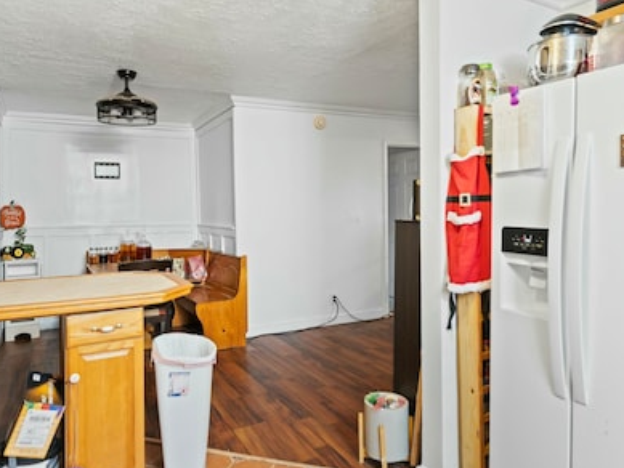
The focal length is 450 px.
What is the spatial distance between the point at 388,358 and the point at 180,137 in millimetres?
3482

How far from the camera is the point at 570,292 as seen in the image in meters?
1.53

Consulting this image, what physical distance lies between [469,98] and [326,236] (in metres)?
3.02

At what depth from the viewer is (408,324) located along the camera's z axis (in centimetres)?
254

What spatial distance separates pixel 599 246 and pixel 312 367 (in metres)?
2.57

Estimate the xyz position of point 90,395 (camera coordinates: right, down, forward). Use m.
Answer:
(-0.92, 0.66, 1.87)

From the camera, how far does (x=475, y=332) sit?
1930 mm

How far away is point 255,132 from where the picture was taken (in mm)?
4352

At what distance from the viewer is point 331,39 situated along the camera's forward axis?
2.72m

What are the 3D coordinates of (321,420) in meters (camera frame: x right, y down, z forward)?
(0.05, 1.10, 2.78)

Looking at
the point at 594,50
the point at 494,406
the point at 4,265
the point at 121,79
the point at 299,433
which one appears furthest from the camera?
the point at 4,265

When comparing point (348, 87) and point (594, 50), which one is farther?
point (348, 87)

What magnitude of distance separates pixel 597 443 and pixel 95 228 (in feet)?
16.1

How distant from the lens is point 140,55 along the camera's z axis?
2892mm

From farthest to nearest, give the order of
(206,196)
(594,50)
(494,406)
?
(206,196), (494,406), (594,50)

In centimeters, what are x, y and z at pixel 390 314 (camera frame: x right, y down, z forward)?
(87, 90, 524)

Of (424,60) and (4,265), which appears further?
(4,265)

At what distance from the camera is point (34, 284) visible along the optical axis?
7.09 ft

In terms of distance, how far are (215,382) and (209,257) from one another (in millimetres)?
1800

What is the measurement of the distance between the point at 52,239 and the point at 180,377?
12.0 ft

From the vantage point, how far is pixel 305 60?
313cm

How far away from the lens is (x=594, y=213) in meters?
1.50

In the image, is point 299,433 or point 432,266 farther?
point 299,433
